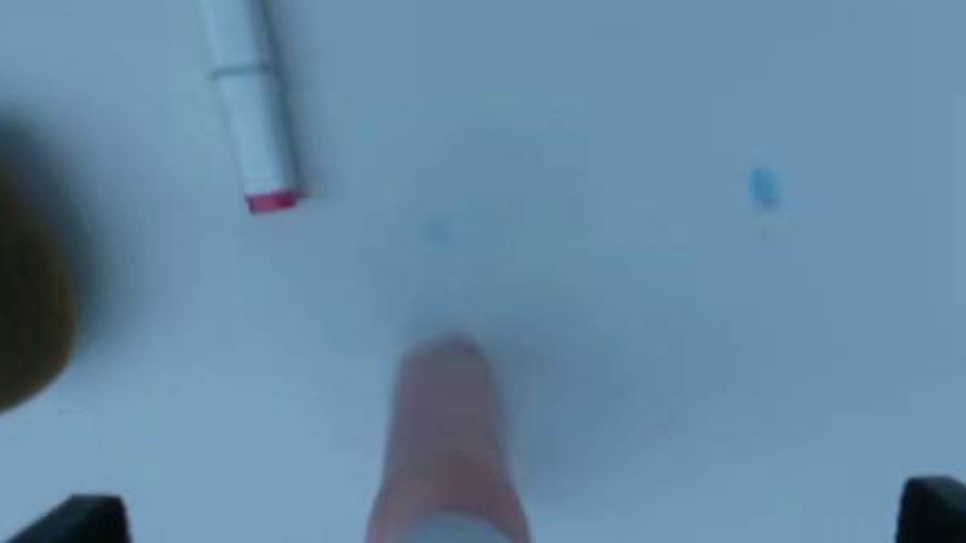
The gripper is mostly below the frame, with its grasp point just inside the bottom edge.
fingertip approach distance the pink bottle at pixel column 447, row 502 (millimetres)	61
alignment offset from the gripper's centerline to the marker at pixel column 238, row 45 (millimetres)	left: 65; up: 33
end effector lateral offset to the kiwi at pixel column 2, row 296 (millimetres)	left: 118
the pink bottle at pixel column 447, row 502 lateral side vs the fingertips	left
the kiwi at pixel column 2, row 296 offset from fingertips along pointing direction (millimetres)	121
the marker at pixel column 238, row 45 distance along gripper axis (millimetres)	157
